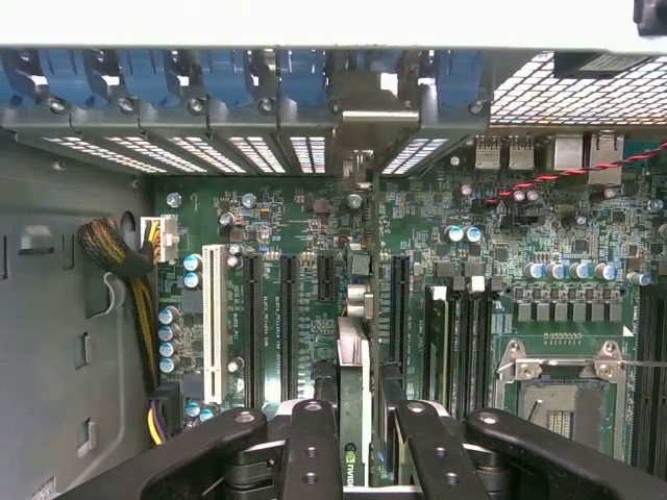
### Work out how far the empty processor socket at (563, 390) is from the camera's viewpoint. [millimeters] Reply in plain English.
Depth: 233 mm.

### Would the silvery bracket at (360, 135) be more than 100 mm from the camera in this shot? Yes or no?
yes

### How much further from the lens than the card at (354, 416) is the motherboard at (500, 261), in millimeters? Reply in plain English.
My estimate is 96 mm.

### Estimate, in the real 3D scene, the distance from the spot at (349, 359) to the empty processor socket at (563, 390). [millimeters] Reply in plain English.
Best guess: 162 mm.

### Can you tell how far the spot at (269, 323) is from the camera, in millimeters? Reply in plain English.
Roughly 231 mm from the viewpoint.

### Does the spot at (539, 266) fall at a range of less than 90 mm from the camera? Yes or no?
no

### Which object has the greater depth, the spot at (567, 409) or the spot at (349, 359)? Reply in plain English.
the spot at (567, 409)

### Which one is more in the foreground, the spot at (305, 56) or the spot at (149, 400)? Reply in plain English.
Pretty sure it's the spot at (305, 56).

